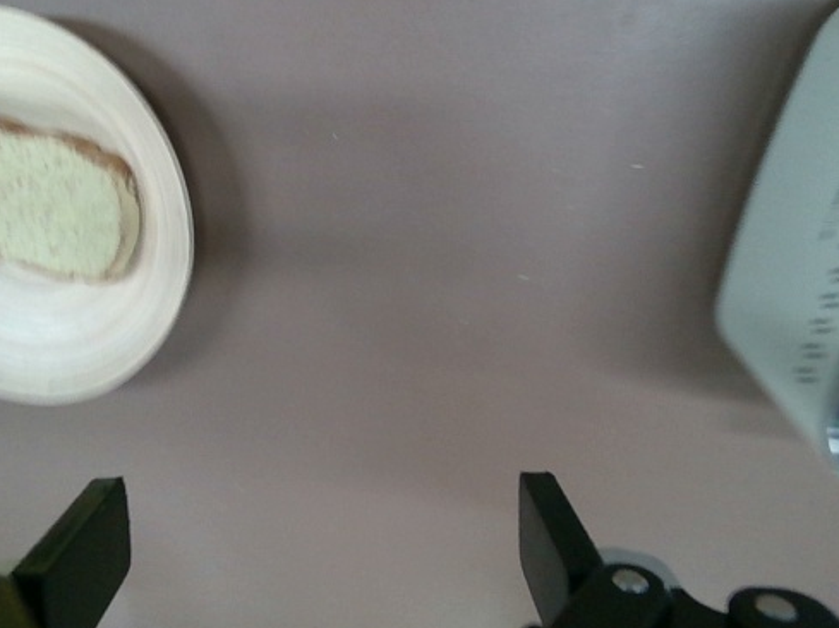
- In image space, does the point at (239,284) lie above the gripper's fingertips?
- yes
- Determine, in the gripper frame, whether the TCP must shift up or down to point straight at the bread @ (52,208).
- up
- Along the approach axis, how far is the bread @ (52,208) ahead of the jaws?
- approximately 33.6 centimetres
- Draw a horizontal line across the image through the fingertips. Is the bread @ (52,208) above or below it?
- above
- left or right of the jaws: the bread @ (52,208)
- left
